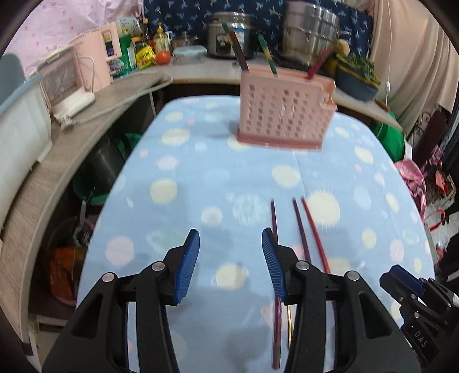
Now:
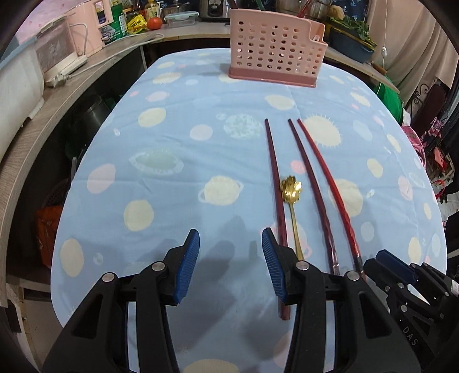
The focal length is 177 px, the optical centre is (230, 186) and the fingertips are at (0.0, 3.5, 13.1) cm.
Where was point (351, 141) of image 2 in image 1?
[350, 213]
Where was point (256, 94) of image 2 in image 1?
[263, 167]
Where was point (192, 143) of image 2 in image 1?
[204, 228]
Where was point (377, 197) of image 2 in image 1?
[366, 268]
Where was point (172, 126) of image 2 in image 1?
[184, 206]
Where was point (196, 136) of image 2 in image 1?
[207, 221]
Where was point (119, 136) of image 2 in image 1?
[133, 208]
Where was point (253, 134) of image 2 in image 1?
[259, 219]
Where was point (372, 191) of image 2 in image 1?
[363, 263]
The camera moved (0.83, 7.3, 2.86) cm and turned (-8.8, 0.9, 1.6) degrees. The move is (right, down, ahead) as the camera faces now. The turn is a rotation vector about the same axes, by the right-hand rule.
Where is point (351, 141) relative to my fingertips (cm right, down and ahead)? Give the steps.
Same point in image 1: (350, 213)
Lens distortion: too large to triangulate
Estimated depth ≈ 22.1 cm
Right of the camera ≈ 19.0 cm
Down from the camera ≈ -7.0 cm
Offset = (right, down, depth) - fingertips = (19.0, -7.0, 22.1) - (0.0, 3.5, 13.1) = (19.0, -10.5, 9.0) cm
Between the fingers? no
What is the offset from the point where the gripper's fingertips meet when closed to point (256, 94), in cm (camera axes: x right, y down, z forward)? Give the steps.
Same point in image 1: (263, 167)
Lens distortion: too large to triangulate
Estimated depth ≈ 26.5 cm
Right of the camera ≈ 4.3 cm
Down from the camera ≈ -15.3 cm
Offset = (right, down, depth) - fingertips = (4.3, -15.3, 26.5) - (0.0, 3.5, 13.1) = (4.3, -18.8, 13.4) cm
Between the fingers? no
